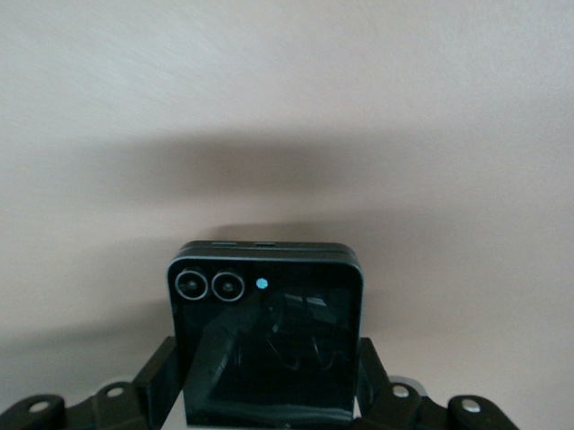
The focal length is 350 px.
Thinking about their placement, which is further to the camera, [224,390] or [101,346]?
[101,346]

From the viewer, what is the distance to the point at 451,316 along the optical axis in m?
0.216

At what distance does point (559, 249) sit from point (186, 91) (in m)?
0.235

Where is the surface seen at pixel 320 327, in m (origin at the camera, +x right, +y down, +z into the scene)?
(0.012, 0.042, 0.129)

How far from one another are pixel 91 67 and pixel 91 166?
42 mm

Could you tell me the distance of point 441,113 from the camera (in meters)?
0.179

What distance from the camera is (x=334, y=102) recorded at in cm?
17.1

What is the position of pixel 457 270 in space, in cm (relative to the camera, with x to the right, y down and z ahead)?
(10.2, 3.3, 20.7)

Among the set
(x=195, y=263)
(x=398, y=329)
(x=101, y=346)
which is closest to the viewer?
(x=195, y=263)

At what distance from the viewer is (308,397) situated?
136 millimetres

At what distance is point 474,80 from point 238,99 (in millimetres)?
120

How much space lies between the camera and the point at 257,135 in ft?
0.556

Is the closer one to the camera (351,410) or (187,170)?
(351,410)

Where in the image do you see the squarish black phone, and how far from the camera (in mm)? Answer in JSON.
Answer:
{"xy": [265, 337], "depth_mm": 131}

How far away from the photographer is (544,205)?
0.670ft

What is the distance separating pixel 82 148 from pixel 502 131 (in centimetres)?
21.1

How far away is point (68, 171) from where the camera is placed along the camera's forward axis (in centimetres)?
15.9

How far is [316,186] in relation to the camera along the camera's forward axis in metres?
0.180
